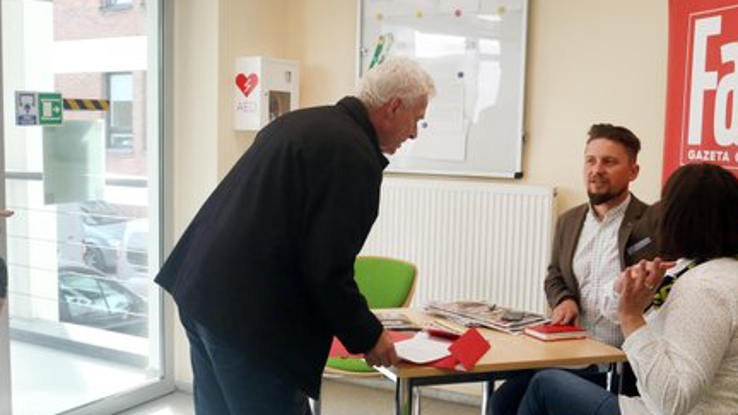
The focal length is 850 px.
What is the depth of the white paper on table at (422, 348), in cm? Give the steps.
Edge pixels: (394, 348), (450, 348)
Actual span ~ 16.9 cm
Span in the image = 450 - 394 = 56 px
Distance from the camera = focal length * actual span / span in the image = 850 * 16.9 / 56 = 256.5 cm
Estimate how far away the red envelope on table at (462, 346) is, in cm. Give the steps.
Edge pixels: (478, 329), (444, 369)
Actual span ~ 15.6 cm
Span in the image = sqrt((478 - 444)**2 + (369 - 329)**2) = 52 px
Distance from the camera = focal length * actual span / span in the image = 850 * 15.6 / 52 = 255.0 cm
